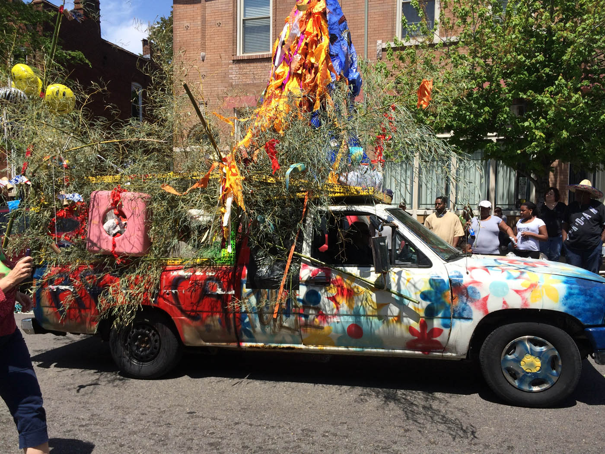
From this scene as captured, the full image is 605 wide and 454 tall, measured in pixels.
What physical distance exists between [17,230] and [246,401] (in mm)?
2995

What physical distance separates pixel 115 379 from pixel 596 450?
433 cm

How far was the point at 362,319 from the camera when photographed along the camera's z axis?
4715mm

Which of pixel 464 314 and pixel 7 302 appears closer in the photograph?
pixel 7 302

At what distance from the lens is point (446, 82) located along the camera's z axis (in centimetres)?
902

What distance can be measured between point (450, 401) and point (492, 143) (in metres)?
6.56

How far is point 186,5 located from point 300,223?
41.4ft

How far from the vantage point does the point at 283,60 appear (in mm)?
5594

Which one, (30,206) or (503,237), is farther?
(503,237)

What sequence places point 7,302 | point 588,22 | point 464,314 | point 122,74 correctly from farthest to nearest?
point 122,74
point 588,22
point 464,314
point 7,302

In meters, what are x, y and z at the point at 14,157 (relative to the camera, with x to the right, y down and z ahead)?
(-2.89, -0.70, 5.28)

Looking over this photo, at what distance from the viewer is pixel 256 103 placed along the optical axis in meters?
5.29

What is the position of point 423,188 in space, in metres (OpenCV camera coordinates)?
(2.90, -0.93, 12.59)

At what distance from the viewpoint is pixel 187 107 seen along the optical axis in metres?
5.16

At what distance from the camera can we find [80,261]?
5.20m

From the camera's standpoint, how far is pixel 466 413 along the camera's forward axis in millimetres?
4426

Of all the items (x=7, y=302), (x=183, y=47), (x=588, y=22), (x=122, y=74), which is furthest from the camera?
(x=122, y=74)

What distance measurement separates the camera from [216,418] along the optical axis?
4.35 m

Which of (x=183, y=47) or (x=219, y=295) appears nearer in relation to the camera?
(x=219, y=295)

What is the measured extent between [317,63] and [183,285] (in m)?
2.55

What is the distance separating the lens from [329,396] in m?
4.83

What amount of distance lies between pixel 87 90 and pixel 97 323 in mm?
2846

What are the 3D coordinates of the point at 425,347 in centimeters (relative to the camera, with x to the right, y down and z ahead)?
(108, 106, 464)
